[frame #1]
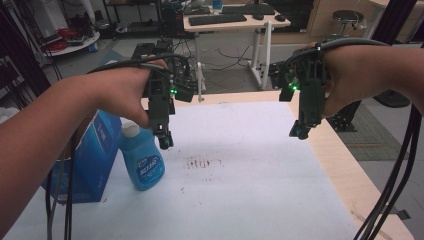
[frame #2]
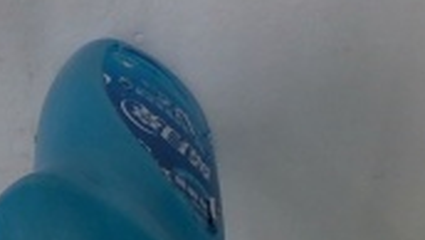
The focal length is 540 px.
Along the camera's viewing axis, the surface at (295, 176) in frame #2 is 33 centimeters out.
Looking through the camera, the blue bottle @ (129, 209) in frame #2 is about 16 centimeters away.
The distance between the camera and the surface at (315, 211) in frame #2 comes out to 34 centimeters.
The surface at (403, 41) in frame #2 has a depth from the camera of 30 centimeters.
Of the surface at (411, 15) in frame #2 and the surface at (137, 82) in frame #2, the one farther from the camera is the surface at (411, 15) in frame #2.
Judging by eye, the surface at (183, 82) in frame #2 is 30 centimeters from the camera.
